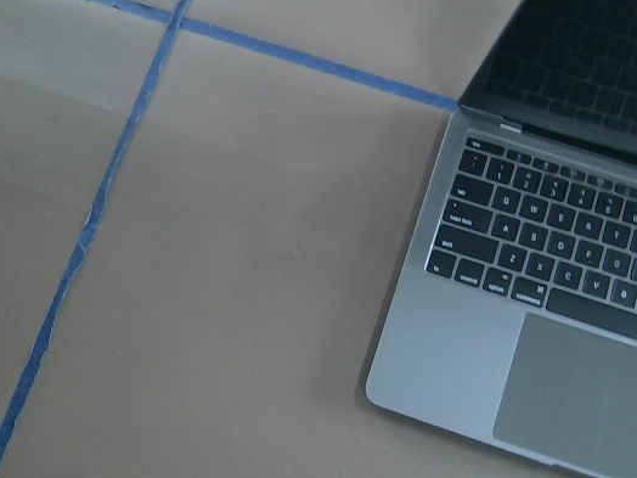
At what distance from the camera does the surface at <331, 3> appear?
42.7cm.
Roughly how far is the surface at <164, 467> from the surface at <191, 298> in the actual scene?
11.1cm.
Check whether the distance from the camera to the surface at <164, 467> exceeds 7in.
Yep.
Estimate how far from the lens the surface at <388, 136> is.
40.6cm.
